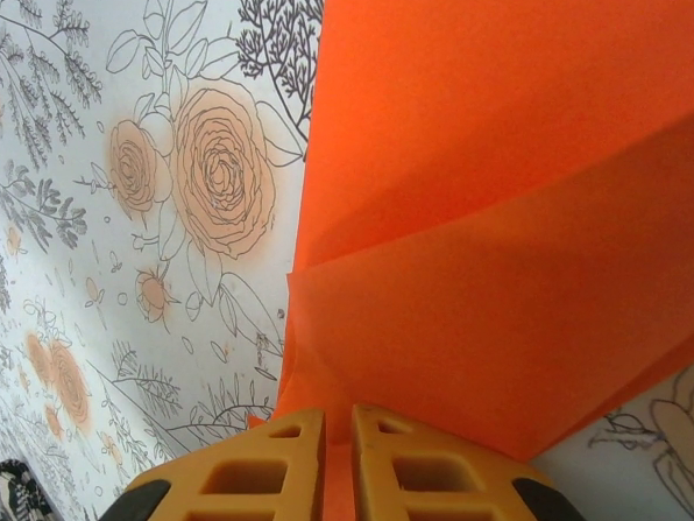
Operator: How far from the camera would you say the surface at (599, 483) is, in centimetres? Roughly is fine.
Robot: Approximately 7 centimetres.
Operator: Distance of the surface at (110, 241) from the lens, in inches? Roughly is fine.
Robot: 6 inches from the camera.
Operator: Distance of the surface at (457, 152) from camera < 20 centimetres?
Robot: yep
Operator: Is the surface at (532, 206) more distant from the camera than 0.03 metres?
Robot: yep
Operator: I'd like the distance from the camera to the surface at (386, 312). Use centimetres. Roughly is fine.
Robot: Roughly 8 centimetres from the viewpoint.
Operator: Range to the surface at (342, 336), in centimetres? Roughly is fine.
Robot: About 9 centimetres from the camera.
